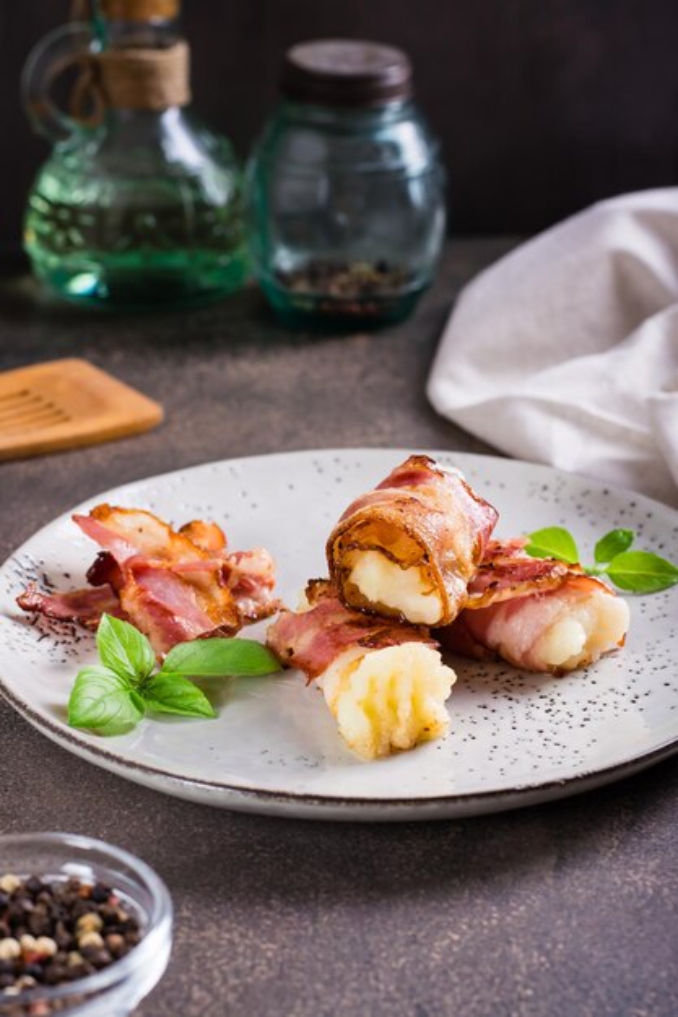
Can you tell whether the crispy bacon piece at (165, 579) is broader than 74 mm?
No
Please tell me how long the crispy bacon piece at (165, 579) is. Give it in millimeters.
91 mm
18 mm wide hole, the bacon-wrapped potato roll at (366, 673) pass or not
No
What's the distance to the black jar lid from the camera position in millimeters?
1158 mm
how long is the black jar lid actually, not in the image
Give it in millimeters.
59 mm
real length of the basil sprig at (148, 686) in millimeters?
68 mm
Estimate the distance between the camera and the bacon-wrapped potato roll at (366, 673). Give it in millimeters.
809 mm
